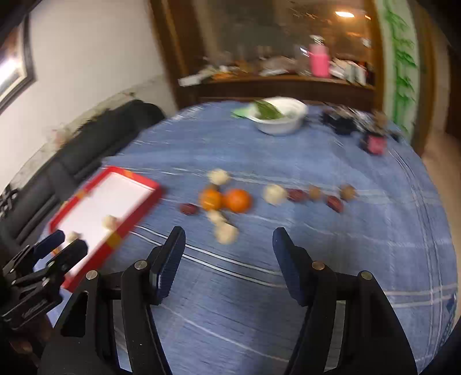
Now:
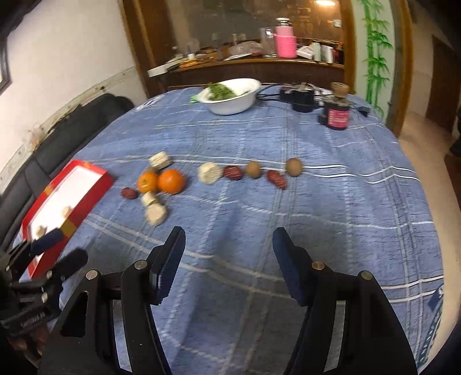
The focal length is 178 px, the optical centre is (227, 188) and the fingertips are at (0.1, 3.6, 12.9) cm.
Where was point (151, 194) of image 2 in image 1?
[217, 212]
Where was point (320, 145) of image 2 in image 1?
[364, 171]
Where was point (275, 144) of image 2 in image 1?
[327, 169]
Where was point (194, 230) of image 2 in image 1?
[267, 250]
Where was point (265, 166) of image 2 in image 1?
[322, 190]
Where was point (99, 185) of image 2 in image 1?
[147, 197]
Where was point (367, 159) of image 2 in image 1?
[403, 186]
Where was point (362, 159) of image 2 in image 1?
[399, 186]
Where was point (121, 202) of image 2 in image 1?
[178, 217]
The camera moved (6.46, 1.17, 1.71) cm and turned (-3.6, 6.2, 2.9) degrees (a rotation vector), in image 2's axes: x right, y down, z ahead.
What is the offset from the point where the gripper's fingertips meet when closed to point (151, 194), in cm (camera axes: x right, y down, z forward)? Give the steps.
In image 1: (217, 212)
Lens distortion: too large to triangulate
Depth ≈ 21.7 cm
Right of the camera ≈ -10.0 cm
Down from the camera ≈ 0.8 cm
From the fingertips = (right, down, depth) − fingertips = (-10.0, 0.8, 21.7) − (0.1, 3.6, 12.9) = (-10.1, -2.8, 8.8) cm
Would closing now pinch that exact spot? no
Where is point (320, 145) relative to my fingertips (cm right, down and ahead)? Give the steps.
In image 1: (364, 171)
Lens distortion: too large to triangulate
Depth ≈ 24.0 cm
Right of the camera ≈ 14.1 cm
Down from the camera ≈ -6.6 cm
From the fingertips = (right, down, depth) − fingertips = (14.1, -6.6, 24.0) − (0.1, 3.6, 12.9) = (14.0, -10.2, 11.1) cm
Would closing now pinch that exact spot? no
